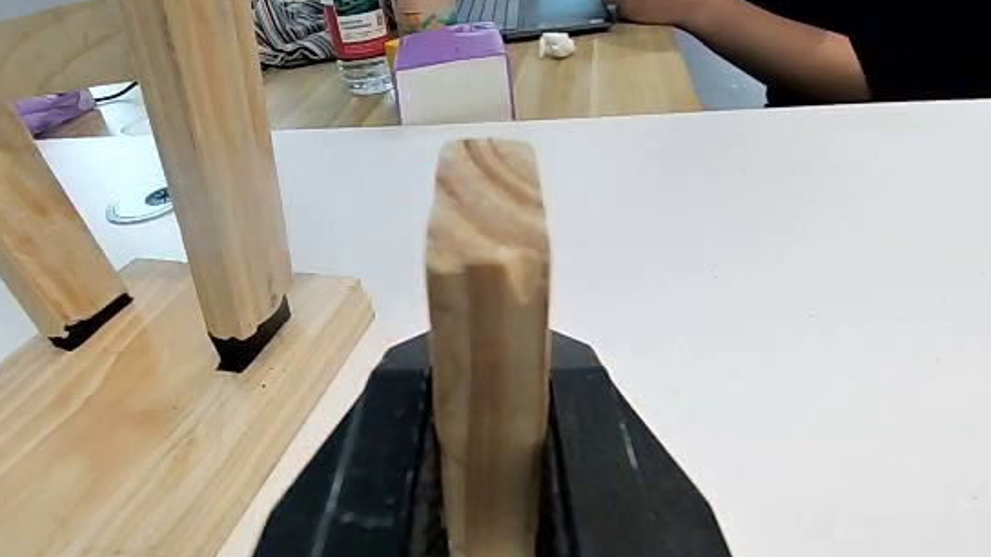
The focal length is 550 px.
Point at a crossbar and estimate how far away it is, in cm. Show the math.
Location: (489, 235)
Endpoints: (439, 441), (543, 441)
Size in the image = 543 - 439 = 104 px
Physical size ≈ 1.2 cm
Distance = focal length · physical size / size in the image = 550 · 1.2 / 104 = 6.3 cm
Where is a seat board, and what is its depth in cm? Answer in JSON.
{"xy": [108, 454], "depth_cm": 19.9}
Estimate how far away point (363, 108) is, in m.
0.597
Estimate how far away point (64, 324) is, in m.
0.247
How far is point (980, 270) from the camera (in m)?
0.250
